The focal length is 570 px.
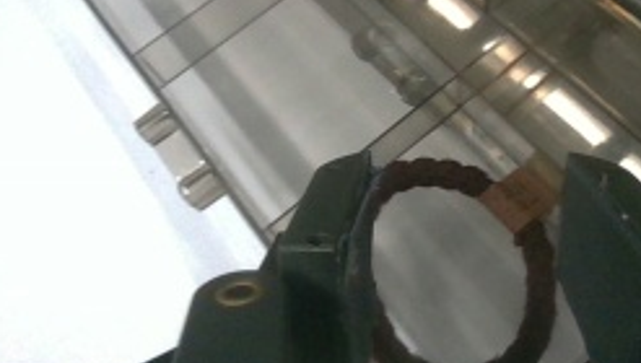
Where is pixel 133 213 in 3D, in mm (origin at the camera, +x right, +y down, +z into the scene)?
(-64, 11, 212)

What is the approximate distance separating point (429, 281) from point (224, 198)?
0.078 m

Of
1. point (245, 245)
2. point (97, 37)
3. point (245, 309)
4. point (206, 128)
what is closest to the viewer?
point (245, 309)

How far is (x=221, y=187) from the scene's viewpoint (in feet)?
0.509

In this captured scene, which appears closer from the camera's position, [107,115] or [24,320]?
[24,320]

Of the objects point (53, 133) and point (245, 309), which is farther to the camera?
point (53, 133)

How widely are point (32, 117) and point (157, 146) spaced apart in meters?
0.098

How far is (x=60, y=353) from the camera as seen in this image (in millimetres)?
197

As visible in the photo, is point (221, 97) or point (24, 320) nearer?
point (24, 320)

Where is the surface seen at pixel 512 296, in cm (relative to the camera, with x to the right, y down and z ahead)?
(6.1, 3.7, 17.2)

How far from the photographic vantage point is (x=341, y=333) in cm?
8.0

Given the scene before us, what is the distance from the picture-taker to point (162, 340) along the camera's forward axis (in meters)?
0.191

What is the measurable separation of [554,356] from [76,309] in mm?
155

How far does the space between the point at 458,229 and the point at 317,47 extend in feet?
0.304

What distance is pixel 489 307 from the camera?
0.567ft

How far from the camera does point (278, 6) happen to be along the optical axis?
0.238 meters

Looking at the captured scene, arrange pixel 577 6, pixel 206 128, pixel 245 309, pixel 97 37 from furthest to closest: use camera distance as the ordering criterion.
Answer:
pixel 97 37 > pixel 206 128 > pixel 577 6 > pixel 245 309

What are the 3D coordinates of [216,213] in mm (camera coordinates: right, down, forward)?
(-35, 11, 205)

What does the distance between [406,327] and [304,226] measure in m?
0.105

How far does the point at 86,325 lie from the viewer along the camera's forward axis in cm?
19.8

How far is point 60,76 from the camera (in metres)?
0.244

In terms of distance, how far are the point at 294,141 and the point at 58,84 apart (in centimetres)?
10.2

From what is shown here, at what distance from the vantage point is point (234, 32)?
237 millimetres
